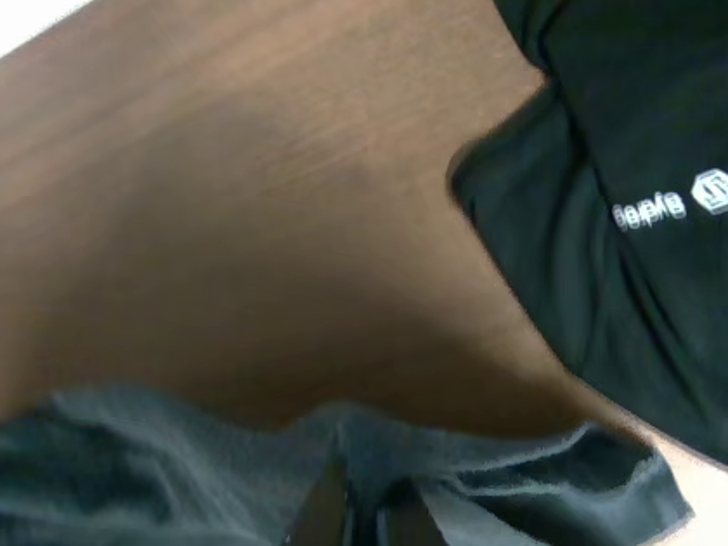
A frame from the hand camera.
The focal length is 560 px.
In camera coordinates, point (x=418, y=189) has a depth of 420mm.
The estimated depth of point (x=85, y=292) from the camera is 511mm.
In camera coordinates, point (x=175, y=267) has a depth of 482mm.
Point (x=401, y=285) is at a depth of 419mm.
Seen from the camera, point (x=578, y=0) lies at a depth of 381mm.
